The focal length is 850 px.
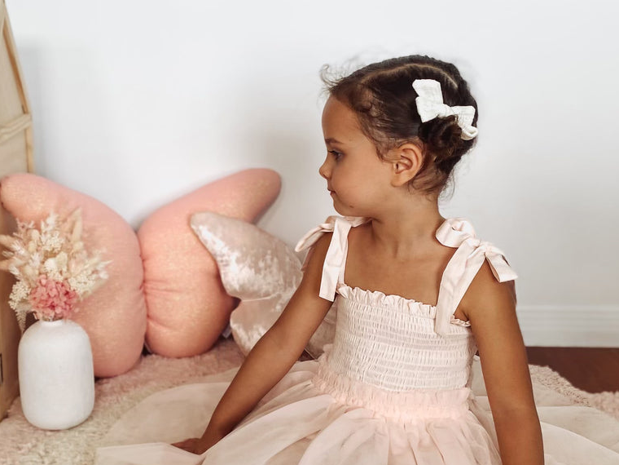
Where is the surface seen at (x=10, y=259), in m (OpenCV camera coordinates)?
(-0.57, 0.05, 1.59)

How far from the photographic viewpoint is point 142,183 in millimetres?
2069

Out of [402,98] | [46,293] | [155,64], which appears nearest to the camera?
[402,98]

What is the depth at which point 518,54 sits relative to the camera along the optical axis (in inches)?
82.2

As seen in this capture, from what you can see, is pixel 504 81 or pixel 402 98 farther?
pixel 504 81

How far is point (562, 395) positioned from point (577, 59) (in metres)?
0.79

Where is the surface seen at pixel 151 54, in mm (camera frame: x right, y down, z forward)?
(-370, -418, 1986)

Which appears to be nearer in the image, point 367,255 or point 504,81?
point 367,255

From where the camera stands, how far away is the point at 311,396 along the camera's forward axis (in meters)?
1.44

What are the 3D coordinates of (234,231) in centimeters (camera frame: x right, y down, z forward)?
(-17, 0, 191)

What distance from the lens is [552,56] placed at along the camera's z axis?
2.10 meters

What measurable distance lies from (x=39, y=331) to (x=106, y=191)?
57 cm

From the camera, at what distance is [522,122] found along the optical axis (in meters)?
2.13

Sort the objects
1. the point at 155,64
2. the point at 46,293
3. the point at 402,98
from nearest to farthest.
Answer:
the point at 402,98 → the point at 46,293 → the point at 155,64

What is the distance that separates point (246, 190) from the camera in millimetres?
1994

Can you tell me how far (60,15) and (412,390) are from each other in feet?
3.93

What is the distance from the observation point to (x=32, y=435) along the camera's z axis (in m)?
1.57

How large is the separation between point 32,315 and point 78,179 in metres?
0.38

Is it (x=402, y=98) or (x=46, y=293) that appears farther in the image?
(x=46, y=293)

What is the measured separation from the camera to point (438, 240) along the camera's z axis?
4.39 ft

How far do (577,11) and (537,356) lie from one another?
0.82m

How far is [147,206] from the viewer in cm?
209

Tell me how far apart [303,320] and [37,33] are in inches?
39.0
